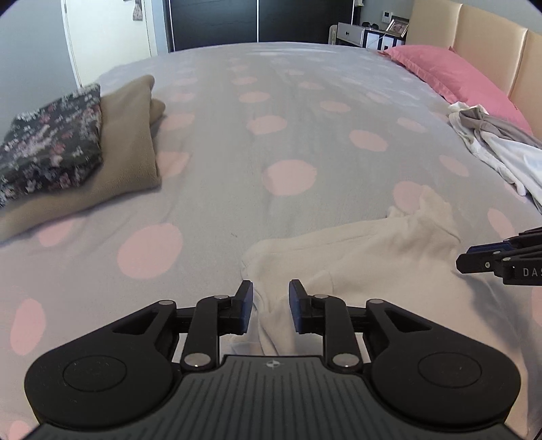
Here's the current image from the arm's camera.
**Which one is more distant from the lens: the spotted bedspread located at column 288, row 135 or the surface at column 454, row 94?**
The surface at column 454, row 94

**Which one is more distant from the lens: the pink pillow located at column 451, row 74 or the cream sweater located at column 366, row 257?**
The pink pillow

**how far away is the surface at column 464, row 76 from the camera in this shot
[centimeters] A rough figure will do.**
66 centimeters

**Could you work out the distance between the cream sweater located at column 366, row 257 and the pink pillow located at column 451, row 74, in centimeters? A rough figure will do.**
102 centimeters

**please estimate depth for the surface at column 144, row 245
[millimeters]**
241 millimeters

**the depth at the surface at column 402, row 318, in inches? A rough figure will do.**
3 inches

